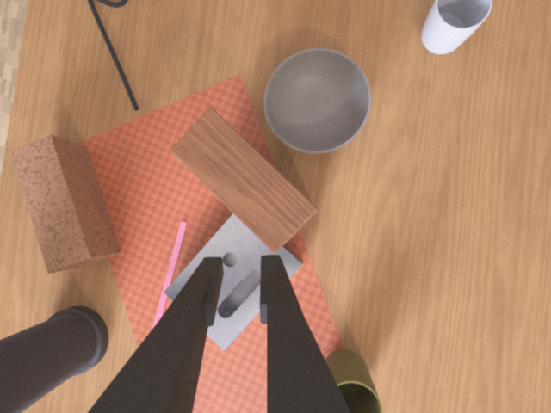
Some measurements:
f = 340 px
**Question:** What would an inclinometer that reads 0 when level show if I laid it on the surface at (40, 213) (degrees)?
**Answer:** 0

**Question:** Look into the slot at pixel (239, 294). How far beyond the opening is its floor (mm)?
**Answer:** 38

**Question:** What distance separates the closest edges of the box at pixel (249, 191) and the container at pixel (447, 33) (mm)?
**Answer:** 247

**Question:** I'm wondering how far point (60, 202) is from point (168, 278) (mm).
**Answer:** 162

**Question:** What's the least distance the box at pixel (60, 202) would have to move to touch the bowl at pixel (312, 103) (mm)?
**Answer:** 255

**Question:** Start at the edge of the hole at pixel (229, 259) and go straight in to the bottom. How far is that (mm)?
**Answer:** 16

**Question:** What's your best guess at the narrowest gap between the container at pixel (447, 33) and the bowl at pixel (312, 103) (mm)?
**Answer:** 94

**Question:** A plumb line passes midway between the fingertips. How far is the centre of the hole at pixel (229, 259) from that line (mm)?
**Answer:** 86

